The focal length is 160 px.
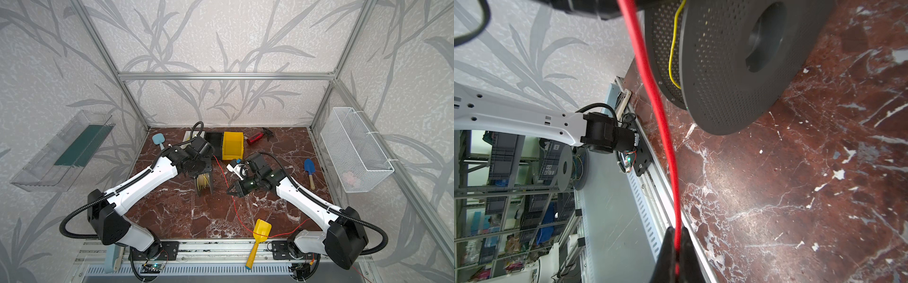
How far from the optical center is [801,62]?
206 mm

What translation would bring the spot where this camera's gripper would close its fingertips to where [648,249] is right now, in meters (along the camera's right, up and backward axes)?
(-0.061, -0.182, -0.277)

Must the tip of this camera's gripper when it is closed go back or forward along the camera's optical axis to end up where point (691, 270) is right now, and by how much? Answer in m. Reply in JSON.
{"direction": "back", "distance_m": 0.032}

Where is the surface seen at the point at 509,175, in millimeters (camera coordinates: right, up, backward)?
(-2077, -382, -1992)

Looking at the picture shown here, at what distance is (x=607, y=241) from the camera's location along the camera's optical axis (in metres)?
0.508

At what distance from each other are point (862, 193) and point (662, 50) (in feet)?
0.838

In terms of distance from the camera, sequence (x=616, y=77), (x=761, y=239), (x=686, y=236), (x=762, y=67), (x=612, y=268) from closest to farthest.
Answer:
(x=686, y=236) < (x=762, y=67) < (x=761, y=239) < (x=612, y=268) < (x=616, y=77)

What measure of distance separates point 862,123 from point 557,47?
724mm

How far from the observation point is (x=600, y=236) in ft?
1.803

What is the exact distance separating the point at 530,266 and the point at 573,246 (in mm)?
299

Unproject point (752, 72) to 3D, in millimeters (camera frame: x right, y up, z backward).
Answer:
(77, 66, -159)

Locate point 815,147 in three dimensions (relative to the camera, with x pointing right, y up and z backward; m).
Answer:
(0.171, -0.005, -0.195)

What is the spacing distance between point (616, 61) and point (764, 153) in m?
0.607

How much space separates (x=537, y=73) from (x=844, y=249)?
80.3cm

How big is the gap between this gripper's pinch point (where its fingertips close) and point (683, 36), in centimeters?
11.9

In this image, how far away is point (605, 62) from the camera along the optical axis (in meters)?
0.604

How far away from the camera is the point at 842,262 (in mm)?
167

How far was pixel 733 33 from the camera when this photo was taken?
0.123m

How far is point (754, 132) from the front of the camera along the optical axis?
0.808ft

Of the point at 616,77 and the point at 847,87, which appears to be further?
the point at 616,77

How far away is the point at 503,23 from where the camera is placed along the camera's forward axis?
432 millimetres

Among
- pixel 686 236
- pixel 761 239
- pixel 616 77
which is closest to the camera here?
pixel 686 236

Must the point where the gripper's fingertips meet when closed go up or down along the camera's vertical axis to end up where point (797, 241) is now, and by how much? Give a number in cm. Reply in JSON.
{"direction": "down", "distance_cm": 6.3}

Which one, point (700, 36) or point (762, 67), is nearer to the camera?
point (700, 36)

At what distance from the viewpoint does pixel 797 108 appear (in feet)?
0.697

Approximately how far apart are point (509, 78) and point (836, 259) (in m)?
0.838

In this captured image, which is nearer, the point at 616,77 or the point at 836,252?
the point at 836,252
